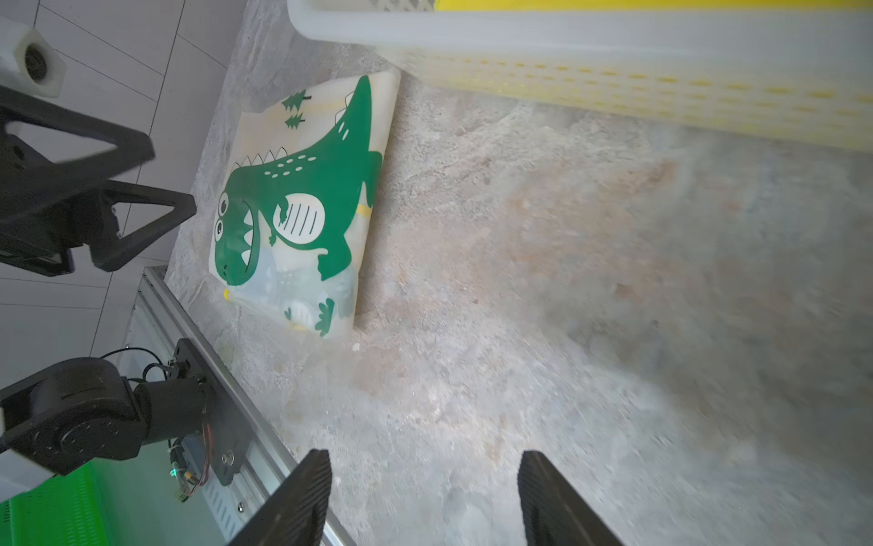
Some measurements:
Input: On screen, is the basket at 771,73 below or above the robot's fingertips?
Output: above
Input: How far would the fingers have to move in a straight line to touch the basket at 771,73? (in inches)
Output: approx 5.4 in
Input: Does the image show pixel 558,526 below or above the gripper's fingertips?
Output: below
